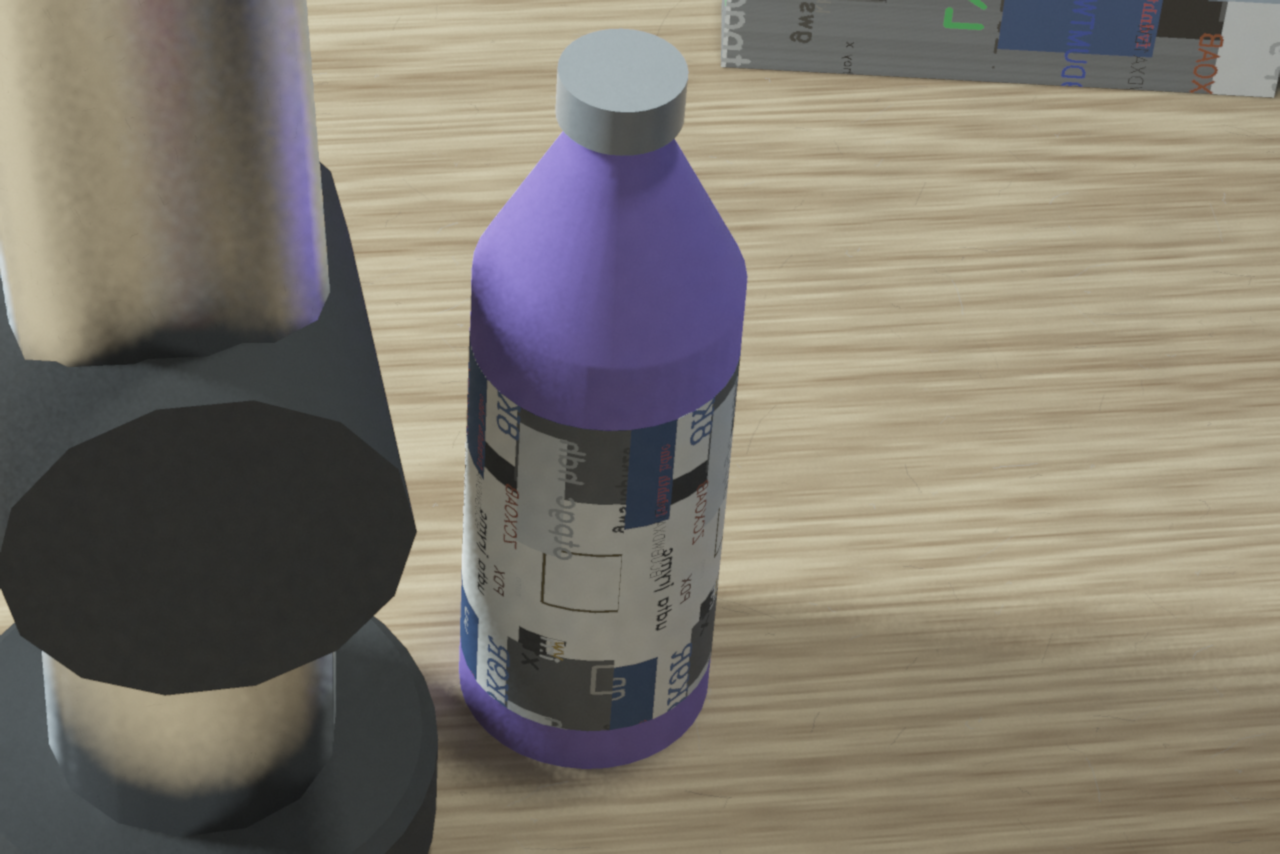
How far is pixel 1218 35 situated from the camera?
121.5 cm

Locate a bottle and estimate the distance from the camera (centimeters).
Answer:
(599, 424), 93.3 centimeters

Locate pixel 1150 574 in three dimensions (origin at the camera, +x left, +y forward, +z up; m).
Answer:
(-0.141, 1.082, -0.041)

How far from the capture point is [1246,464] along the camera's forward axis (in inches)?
43.89

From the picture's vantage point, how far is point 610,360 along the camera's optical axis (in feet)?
3.02

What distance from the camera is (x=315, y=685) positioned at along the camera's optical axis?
945 mm

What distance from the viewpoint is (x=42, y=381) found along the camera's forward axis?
33.58 inches

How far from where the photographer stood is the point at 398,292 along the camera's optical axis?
1147mm

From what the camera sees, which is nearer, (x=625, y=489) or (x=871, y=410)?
(x=625, y=489)

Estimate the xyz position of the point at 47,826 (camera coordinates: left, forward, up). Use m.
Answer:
(0.144, 0.953, -0.097)

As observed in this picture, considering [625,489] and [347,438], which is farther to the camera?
[625,489]

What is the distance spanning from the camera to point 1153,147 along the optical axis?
3.978 feet

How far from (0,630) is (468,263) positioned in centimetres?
19.4

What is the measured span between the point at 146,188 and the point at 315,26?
1.419ft

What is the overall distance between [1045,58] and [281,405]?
1.473 feet

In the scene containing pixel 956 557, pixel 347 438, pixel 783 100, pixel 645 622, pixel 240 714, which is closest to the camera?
pixel 347 438

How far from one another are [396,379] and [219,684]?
0.24m

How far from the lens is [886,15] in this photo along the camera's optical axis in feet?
3.98
